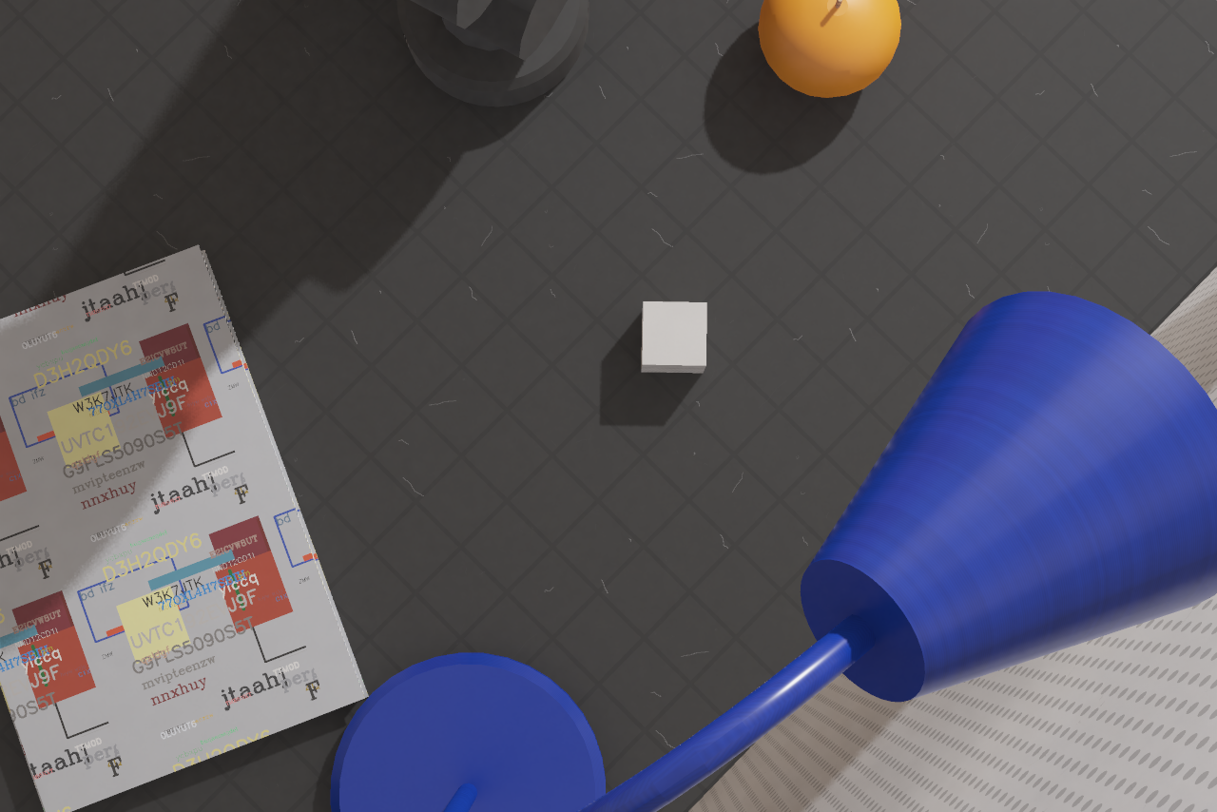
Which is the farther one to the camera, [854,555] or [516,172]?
[516,172]

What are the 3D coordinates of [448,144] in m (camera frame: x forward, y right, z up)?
(0.901, -0.080, 0.130)

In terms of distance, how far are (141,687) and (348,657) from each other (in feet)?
0.326

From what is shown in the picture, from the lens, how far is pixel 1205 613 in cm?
78.9

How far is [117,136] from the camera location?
90.2 centimetres

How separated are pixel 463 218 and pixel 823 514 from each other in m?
0.230

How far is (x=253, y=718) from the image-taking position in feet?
2.821

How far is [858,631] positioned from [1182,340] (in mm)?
1129

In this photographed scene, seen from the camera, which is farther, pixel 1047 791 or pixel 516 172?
pixel 516 172

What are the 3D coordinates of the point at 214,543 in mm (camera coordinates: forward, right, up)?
(868, -189, -66)

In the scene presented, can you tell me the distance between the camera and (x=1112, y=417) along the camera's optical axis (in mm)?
436

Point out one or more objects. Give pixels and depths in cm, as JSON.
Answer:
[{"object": "block", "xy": [673, 337], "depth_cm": 86.1}]

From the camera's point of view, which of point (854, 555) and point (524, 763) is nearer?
point (854, 555)

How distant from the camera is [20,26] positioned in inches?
35.73

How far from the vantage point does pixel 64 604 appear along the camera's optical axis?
2.838ft

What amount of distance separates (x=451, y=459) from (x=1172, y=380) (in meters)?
0.496

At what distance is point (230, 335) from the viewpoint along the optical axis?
87.8 centimetres

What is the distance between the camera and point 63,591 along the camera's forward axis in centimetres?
86.6
